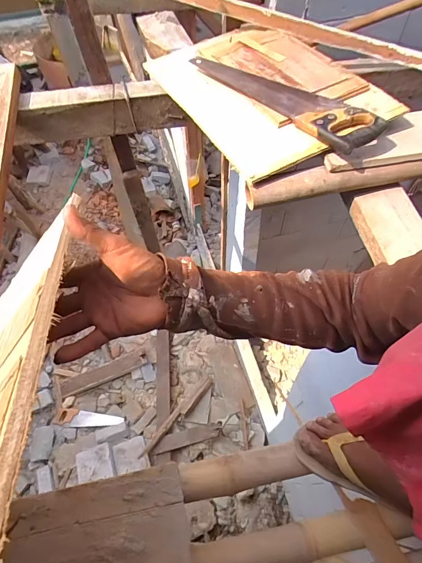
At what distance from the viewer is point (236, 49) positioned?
879 millimetres

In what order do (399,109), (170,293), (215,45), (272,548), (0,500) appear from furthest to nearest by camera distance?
(215,45) → (399,109) → (272,548) → (170,293) → (0,500)

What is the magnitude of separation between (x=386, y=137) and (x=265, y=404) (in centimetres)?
191.6

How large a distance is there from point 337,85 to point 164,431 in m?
1.985

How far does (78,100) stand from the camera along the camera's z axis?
94.1 centimetres

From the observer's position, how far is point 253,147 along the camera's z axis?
0.925 meters

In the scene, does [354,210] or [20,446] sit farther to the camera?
[354,210]

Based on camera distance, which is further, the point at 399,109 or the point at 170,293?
the point at 399,109

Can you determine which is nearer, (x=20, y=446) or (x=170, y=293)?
(x=20, y=446)

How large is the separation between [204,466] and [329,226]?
5.591ft

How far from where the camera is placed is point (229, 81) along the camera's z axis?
79.1 cm

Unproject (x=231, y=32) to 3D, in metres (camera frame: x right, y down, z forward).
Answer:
(0.055, -0.664, 0.918)

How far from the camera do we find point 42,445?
221.9 cm

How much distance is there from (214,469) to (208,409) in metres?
1.822

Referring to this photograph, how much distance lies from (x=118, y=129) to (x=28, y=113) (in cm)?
23.7

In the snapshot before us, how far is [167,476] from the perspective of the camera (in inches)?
21.07

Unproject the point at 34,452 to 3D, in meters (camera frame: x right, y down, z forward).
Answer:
(-1.135, 1.100, 2.212)

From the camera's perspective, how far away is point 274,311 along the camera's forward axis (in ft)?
1.174

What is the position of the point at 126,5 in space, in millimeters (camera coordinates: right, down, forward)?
(-269, -877, 1095)

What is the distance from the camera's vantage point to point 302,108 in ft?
2.287

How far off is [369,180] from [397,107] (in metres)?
0.155

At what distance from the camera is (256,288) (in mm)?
359

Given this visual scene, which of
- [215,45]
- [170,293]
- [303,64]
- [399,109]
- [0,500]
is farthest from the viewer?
[215,45]
